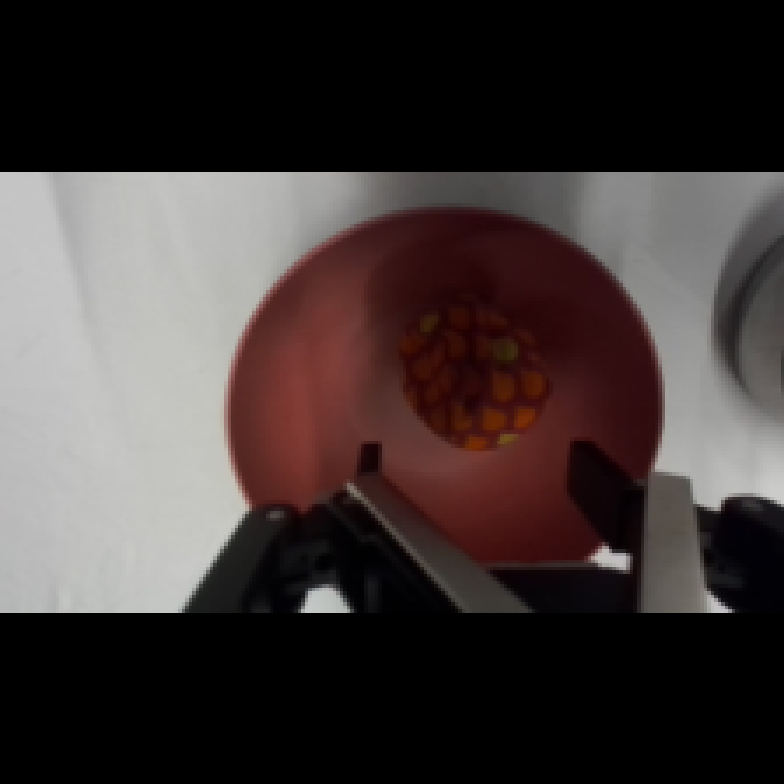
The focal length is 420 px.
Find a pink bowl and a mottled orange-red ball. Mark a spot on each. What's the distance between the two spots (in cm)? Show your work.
Pink bowl: pixel (288, 404), depth: about 20.3 cm
Mottled orange-red ball: pixel (474, 376), depth: about 20.5 cm
Gap in the image plane: about 9.0 cm
Depth gap = 20.5 - 20.3 = 0.2 cm
Distance = sqrt(gap in the image plane^2 + depth gap^2) = sqrt(9.0^2 + 0.2^2) = 9.0 cm
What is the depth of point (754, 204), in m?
0.194
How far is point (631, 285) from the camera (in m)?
0.206
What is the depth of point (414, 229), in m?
0.156
